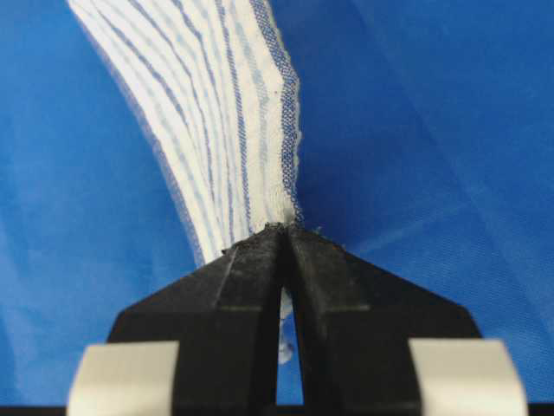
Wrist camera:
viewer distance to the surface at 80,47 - 36.5 centimeters
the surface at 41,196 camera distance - 33.8 centimeters
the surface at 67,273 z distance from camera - 32.0 centimeters
